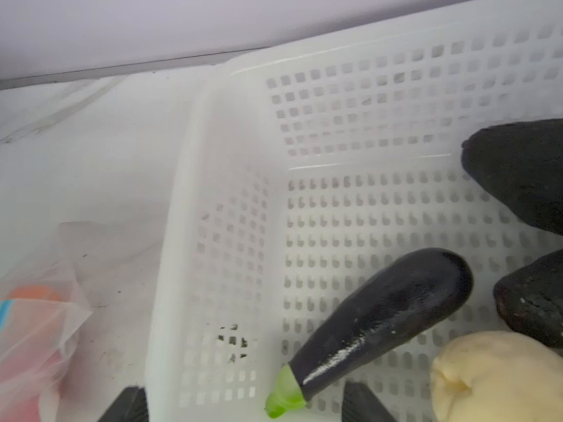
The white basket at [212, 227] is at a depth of 0.23 meters.
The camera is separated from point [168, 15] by 0.38 meters.
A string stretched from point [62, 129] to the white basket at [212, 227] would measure 0.34 meters.
